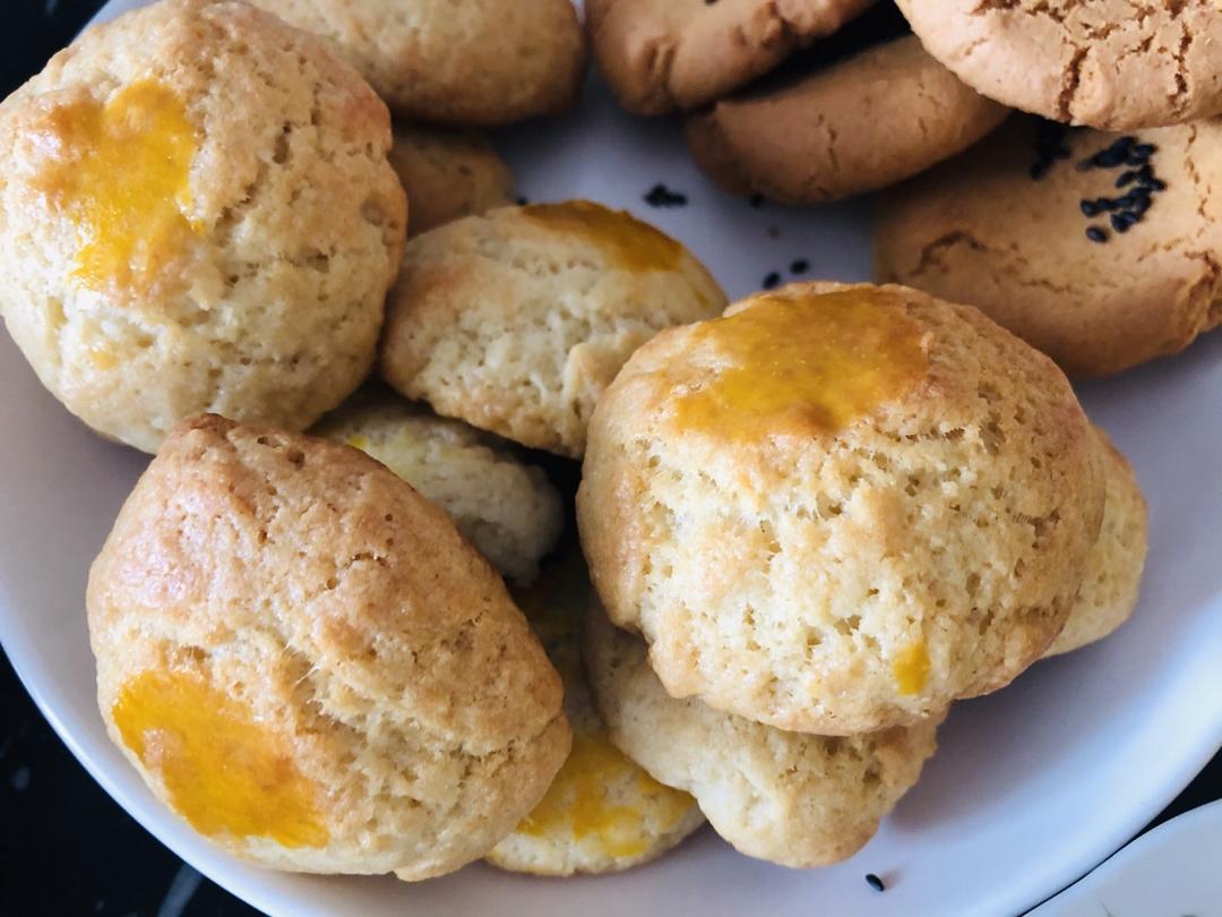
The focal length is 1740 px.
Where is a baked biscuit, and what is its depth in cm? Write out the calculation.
Pixel: (841, 507)
Endpoints: (577, 507), (1101, 500)
Apparent span = sqrt((1101 - 577)**2 + (507 - 500)**2) = 524 px
Actual span ~ 5.9 cm
Depth = focal length * actual span / apparent span = 1740 * 5.9 / 524 = 19.6 cm
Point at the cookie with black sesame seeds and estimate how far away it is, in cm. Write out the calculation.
Pixel: (842, 126)
Endpoints: (693, 155), (1006, 109)
Apparent span = sqrt((1006 - 693)**2 + (155 - 109)**2) = 316 px
Actual span ~ 4.4 cm
Depth = focal length * actual span / apparent span = 1740 * 4.4 / 316 = 24.2 cm
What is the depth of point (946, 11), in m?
0.21
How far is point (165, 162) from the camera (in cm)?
20.4
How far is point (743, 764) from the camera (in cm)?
21.2
